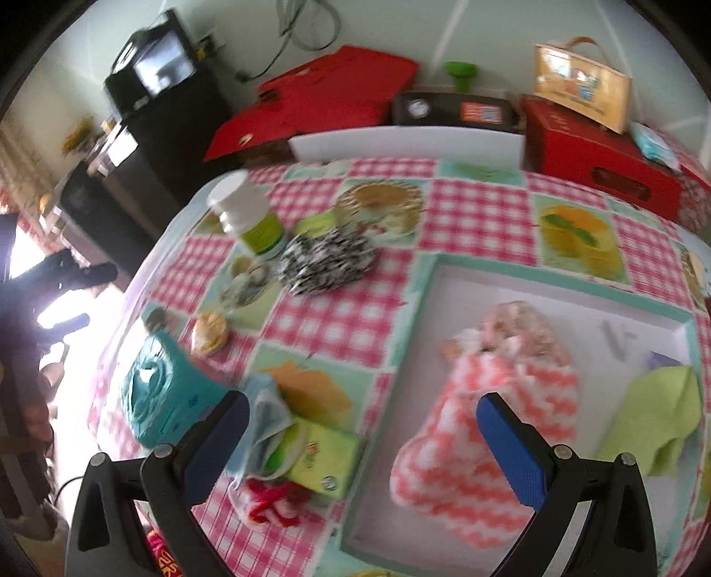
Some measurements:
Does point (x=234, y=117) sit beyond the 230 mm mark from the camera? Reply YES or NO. YES
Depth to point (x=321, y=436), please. 16.7 cm
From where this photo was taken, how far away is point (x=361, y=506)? 14.7 cm
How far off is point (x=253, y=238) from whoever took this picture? 26.9 cm
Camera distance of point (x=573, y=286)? 17.5 cm
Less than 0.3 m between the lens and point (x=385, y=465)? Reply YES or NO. YES
